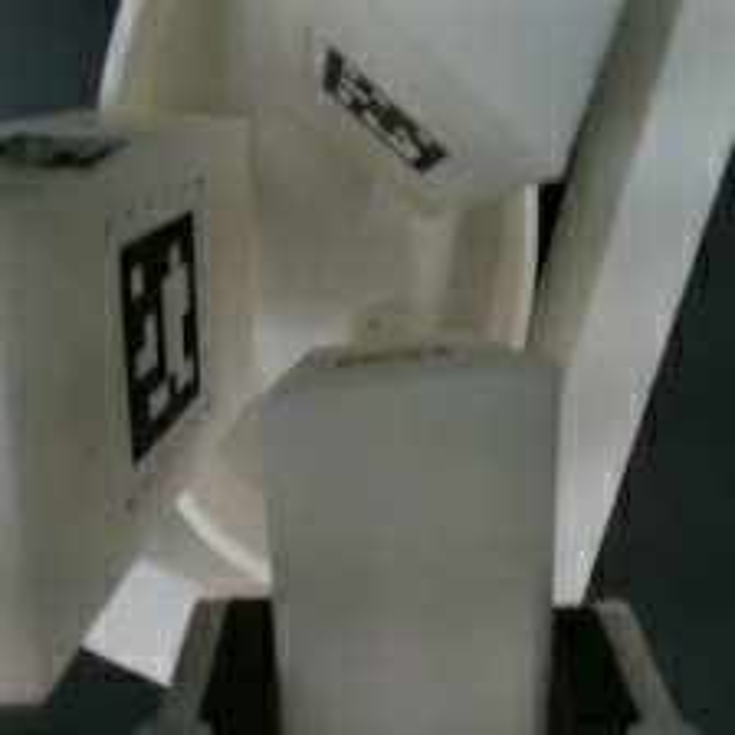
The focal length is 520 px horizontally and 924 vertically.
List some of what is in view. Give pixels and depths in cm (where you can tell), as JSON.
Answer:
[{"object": "tagged leg", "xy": [132, 329], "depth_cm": 8.3}, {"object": "curved white seat", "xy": [510, 296], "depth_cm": 13.7}, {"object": "plain white leg", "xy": [411, 493]}]

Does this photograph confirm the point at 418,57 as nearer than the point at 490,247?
Yes

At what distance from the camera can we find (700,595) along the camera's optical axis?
0.570 ft

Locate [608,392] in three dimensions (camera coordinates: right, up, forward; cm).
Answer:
(5.7, -0.4, 12.5)

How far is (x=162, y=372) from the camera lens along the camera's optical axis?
92 millimetres

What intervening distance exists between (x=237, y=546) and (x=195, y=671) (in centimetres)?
6.1

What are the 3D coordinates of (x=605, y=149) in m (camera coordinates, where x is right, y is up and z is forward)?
(0.058, 0.030, 0.129)

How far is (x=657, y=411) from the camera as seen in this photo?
0.16 metres

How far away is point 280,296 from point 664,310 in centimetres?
9.5

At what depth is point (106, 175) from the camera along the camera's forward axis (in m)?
0.08

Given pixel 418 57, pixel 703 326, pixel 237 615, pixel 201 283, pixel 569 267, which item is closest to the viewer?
pixel 418 57

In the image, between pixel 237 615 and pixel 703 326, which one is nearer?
pixel 237 615

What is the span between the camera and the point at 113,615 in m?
0.13

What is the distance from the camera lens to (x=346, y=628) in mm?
71

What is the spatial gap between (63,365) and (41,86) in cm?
9.4

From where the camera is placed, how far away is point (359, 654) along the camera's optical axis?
72mm

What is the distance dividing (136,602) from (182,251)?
0.211 feet

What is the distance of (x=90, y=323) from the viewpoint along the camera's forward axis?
0.242 ft
